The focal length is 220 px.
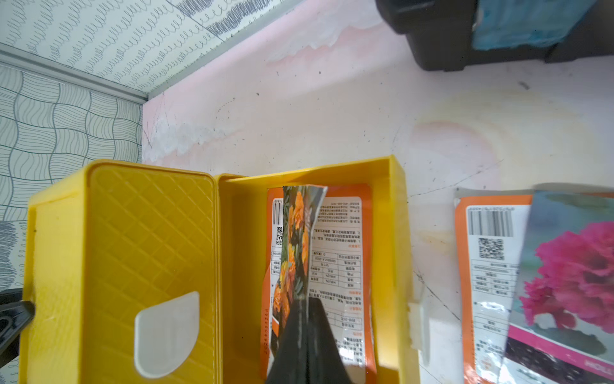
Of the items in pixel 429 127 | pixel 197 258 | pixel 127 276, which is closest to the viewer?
pixel 127 276

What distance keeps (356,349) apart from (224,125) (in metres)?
0.387

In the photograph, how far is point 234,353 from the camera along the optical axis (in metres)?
0.239

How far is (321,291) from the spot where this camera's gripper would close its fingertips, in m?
0.103

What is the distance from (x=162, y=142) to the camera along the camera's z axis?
0.555 metres

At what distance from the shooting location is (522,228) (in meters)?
0.177

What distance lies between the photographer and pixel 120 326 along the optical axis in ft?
0.370

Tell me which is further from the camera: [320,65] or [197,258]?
[320,65]

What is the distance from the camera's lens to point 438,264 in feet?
0.698

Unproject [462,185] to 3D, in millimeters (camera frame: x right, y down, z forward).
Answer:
(151, -2, 205)

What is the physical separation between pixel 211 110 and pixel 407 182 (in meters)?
0.393

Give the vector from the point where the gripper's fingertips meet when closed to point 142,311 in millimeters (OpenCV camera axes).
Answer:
(-88, 12, 21)

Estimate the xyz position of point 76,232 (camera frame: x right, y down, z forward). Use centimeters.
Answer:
(-11.4, 2.1, 10.8)

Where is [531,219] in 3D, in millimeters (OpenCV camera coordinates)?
(184, 24, 173)

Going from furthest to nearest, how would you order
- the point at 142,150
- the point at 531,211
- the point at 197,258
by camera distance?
the point at 142,150 → the point at 531,211 → the point at 197,258

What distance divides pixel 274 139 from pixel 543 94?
295 millimetres

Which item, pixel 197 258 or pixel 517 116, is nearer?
pixel 197 258

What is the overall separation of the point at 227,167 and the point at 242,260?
0.207 meters

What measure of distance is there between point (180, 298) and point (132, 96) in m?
0.734

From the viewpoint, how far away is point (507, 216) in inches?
7.18

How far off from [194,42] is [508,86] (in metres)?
0.532

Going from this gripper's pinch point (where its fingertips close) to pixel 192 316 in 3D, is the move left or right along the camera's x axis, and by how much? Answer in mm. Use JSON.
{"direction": "left", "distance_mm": 72}

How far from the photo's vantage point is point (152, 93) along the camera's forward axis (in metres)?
0.639

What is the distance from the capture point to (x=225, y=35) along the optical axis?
1.434 feet

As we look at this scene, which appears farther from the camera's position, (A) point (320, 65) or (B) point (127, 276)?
(A) point (320, 65)

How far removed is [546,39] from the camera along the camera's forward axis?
5.10 inches

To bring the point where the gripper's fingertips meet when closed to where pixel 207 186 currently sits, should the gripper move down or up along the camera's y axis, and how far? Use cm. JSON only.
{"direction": "up", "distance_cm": 5.2}
